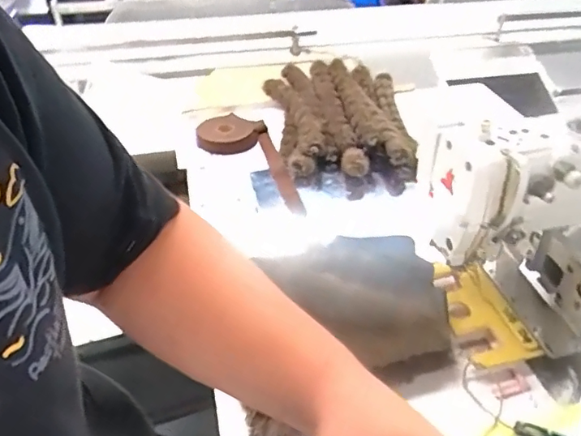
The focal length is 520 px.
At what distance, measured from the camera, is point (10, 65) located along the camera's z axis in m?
0.250

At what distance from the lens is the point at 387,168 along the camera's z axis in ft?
3.340

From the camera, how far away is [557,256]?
70.1cm

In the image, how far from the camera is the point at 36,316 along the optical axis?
248mm

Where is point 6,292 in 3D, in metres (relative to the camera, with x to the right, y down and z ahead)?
(-0.120, 0.031, 0.229)

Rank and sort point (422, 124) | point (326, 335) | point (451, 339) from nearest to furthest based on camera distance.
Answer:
point (326, 335) < point (451, 339) < point (422, 124)

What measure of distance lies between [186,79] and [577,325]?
127.5 cm

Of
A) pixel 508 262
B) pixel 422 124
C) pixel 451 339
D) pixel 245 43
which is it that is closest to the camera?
pixel 451 339

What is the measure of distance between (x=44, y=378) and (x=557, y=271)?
0.667 m

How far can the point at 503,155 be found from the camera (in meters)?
0.585

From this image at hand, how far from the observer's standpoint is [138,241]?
0.372 metres

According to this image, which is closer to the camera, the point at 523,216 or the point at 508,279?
the point at 523,216

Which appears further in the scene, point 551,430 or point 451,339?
point 451,339

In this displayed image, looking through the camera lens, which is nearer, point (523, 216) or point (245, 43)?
point (523, 216)

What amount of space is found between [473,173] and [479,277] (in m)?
0.204

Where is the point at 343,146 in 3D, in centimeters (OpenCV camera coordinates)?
(10.7, -14.5, 103.4)

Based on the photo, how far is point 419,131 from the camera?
143.2cm

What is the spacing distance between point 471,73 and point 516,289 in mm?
1119

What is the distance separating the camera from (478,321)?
702 mm

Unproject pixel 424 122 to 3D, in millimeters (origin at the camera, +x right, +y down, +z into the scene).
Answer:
(371, -263, 1403)

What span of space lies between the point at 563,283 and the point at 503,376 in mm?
146

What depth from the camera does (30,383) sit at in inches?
9.59

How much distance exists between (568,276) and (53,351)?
0.621m
